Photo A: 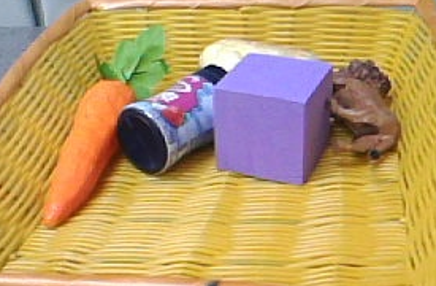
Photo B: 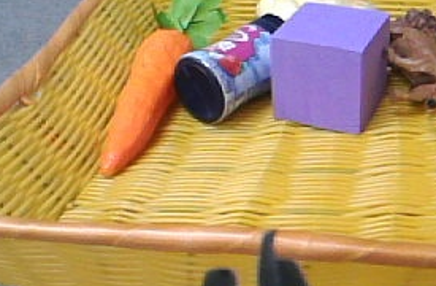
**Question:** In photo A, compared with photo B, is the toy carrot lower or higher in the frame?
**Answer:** lower

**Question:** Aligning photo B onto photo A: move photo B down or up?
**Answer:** down

